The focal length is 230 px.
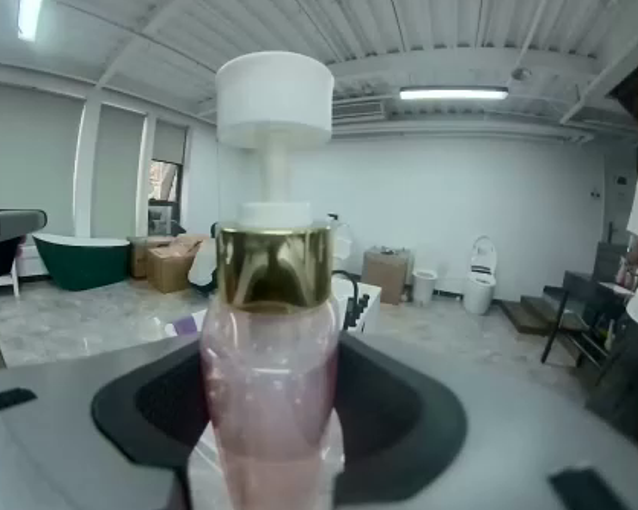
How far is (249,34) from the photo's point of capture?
60.63 inches

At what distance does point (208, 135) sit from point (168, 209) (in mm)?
1618

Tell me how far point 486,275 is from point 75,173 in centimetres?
580.7

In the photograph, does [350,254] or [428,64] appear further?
[350,254]

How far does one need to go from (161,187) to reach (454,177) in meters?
4.76

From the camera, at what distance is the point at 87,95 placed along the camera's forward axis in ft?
5.53

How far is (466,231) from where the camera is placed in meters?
3.21

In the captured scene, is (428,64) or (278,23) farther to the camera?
(428,64)

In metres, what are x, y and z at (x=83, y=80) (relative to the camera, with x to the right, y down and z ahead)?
(-2.857, -2.115, 1.432)

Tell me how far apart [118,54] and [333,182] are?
141.39 inches

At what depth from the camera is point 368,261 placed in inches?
122.13

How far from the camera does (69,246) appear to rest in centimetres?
163.2

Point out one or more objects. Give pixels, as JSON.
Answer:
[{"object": "bottle", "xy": [266, 402]}]

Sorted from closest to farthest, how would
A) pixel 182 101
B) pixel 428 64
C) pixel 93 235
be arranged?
pixel 428 64, pixel 93 235, pixel 182 101

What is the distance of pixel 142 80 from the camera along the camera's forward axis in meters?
2.01

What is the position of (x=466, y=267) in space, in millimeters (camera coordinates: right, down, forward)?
(2216, 234, 3287)

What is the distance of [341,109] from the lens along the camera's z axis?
2932mm

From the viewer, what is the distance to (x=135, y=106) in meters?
2.33
